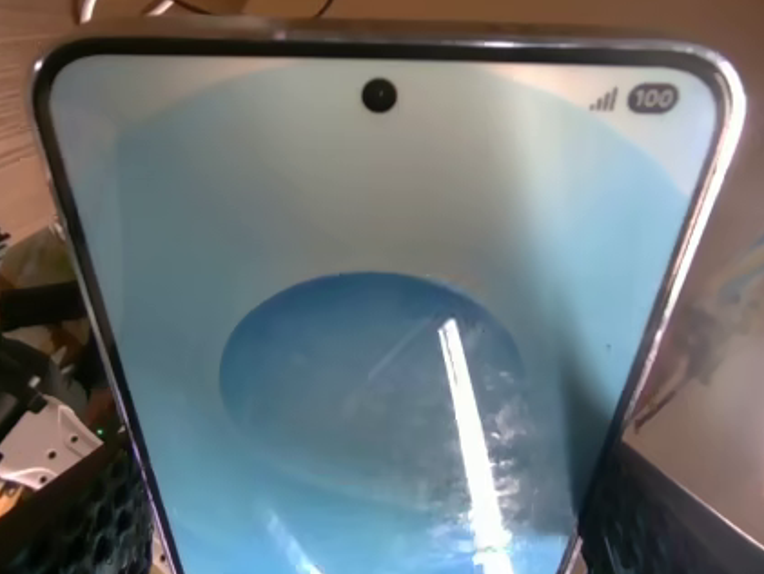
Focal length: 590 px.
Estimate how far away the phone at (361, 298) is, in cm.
7.2
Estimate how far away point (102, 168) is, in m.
0.064
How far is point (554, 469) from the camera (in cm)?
8.3
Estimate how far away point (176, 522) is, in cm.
8.9
